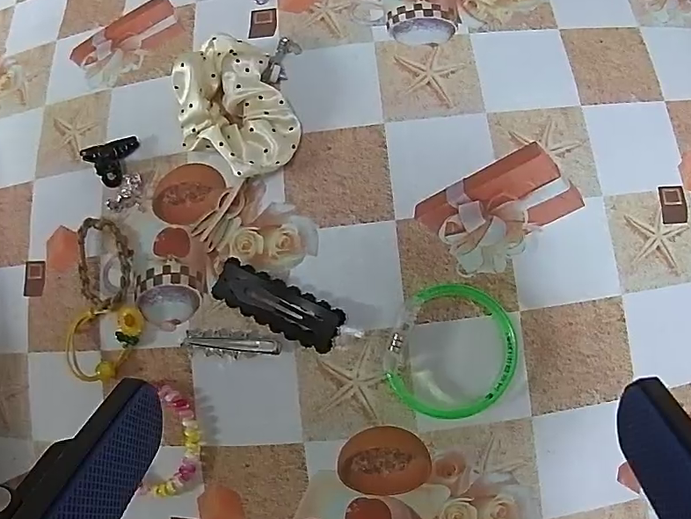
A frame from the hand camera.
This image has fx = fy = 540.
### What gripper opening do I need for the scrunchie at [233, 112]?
64 mm

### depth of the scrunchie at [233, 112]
326 mm

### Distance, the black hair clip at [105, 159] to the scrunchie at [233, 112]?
97 mm

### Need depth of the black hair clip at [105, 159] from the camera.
329 mm

